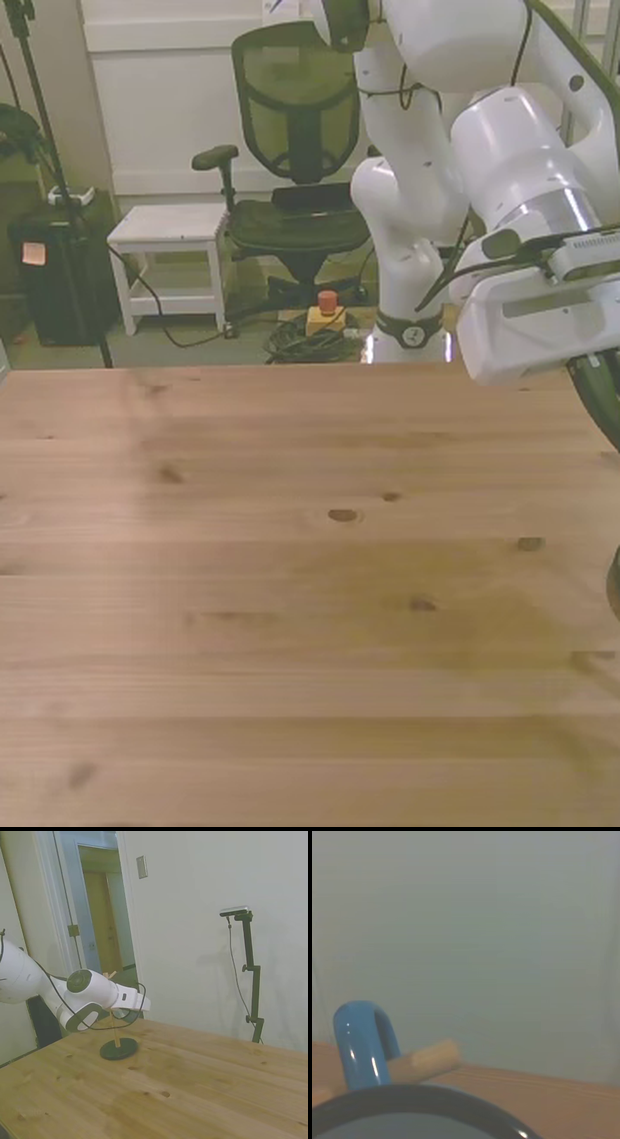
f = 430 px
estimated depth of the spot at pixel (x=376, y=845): 63cm
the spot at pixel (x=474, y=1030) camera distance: 77cm
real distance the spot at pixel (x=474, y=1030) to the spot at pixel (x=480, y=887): 26cm
